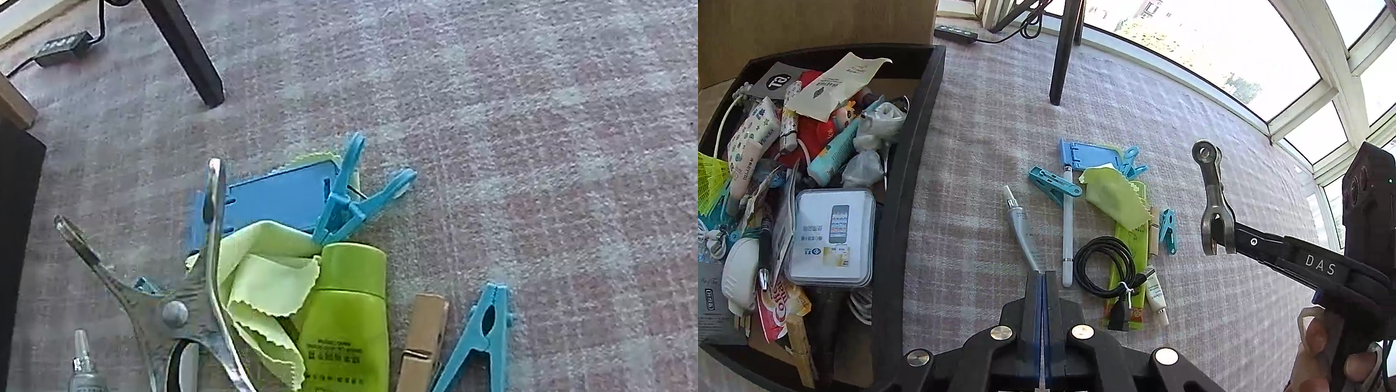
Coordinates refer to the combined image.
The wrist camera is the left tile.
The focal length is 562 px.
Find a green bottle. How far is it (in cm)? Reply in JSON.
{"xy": [348, 349], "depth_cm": 21.0}
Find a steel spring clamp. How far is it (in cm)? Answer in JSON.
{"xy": [179, 312], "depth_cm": 13.5}
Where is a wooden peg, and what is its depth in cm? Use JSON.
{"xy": [417, 372], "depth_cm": 20.3}
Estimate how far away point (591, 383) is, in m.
0.18
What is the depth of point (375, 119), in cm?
26.3
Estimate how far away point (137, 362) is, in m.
0.28
